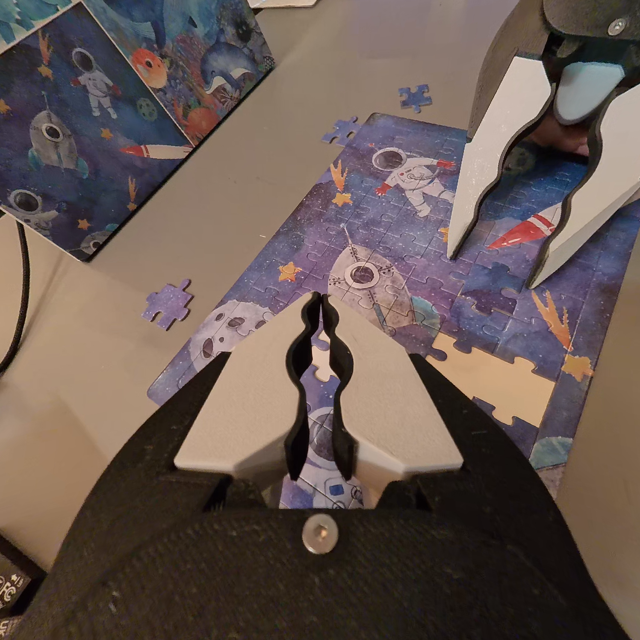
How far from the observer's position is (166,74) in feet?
0.895

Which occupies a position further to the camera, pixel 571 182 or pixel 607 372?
pixel 571 182

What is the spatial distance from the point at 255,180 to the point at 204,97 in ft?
0.365

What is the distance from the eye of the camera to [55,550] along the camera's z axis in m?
0.159

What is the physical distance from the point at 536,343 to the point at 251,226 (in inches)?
8.33

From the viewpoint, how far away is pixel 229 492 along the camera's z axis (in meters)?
0.059

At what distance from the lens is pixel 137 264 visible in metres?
0.246

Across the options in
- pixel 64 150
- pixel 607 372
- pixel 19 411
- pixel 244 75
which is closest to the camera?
pixel 607 372

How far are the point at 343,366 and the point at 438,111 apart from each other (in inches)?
10.82

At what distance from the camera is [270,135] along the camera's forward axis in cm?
29.5

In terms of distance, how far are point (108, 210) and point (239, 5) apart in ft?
0.797

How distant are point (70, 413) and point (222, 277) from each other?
0.426 ft

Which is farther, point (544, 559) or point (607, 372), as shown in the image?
point (607, 372)

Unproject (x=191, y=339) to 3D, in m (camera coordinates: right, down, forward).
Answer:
(-0.086, 0.013, 0.204)

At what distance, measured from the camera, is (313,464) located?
15.6 cm

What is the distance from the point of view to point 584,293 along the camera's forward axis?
173 millimetres

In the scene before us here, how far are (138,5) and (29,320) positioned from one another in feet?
0.859

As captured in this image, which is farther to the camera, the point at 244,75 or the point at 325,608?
the point at 244,75

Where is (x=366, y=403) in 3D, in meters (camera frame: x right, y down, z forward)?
(0.012, 0.022, 0.078)

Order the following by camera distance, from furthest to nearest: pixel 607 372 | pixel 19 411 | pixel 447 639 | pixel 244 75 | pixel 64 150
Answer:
pixel 244 75 → pixel 64 150 → pixel 19 411 → pixel 607 372 → pixel 447 639

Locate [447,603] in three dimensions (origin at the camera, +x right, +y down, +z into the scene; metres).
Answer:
(0.018, 0.040, 0.042)

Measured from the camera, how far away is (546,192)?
209mm

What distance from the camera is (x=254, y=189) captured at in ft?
0.865
